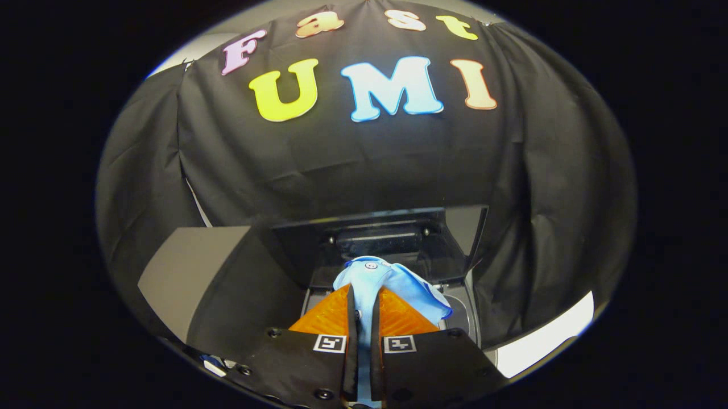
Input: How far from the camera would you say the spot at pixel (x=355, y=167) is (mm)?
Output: The camera is 742 millimetres from the spot at pixel (x=355, y=167).
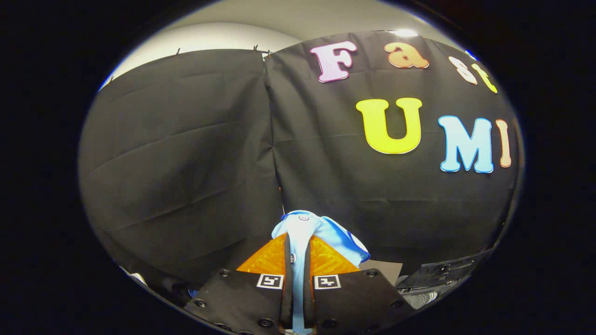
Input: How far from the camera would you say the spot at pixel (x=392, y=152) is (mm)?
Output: The camera is 633 millimetres from the spot at pixel (x=392, y=152).
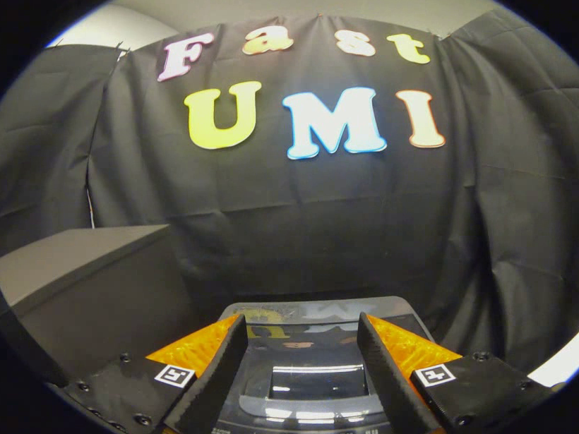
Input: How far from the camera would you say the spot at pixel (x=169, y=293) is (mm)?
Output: The camera is 316 millimetres from the spot at pixel (x=169, y=293).
